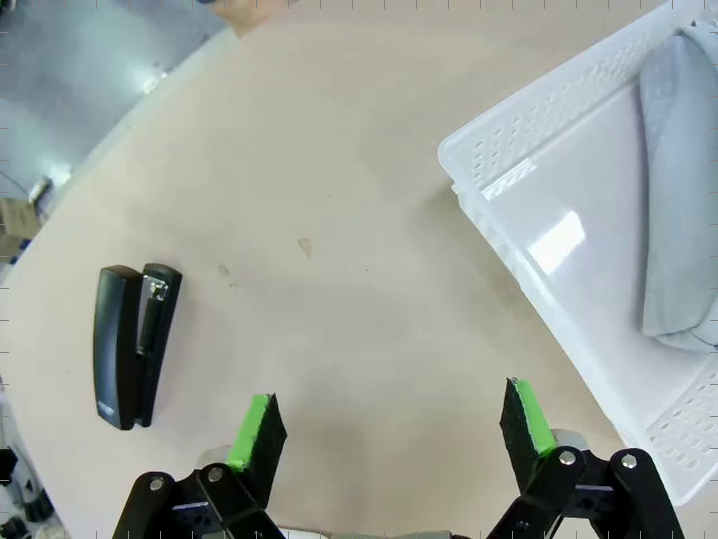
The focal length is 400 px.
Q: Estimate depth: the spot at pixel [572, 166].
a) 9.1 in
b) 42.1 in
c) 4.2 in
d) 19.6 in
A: a
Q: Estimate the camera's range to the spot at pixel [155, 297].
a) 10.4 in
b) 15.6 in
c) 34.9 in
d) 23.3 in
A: a
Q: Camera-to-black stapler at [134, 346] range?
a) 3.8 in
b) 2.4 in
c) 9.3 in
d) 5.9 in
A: c
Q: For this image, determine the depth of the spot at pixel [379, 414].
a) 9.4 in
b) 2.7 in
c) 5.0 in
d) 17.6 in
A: a
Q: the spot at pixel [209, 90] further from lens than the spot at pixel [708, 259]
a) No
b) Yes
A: b
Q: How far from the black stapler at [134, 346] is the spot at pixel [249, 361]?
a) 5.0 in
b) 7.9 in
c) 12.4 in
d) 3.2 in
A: d
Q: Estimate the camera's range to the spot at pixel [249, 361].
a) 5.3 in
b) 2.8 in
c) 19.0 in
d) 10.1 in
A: d
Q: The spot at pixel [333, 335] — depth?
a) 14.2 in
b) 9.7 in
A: b
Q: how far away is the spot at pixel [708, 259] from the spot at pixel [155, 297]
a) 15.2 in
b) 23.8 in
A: a
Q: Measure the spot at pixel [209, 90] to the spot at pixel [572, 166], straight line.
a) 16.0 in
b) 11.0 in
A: b
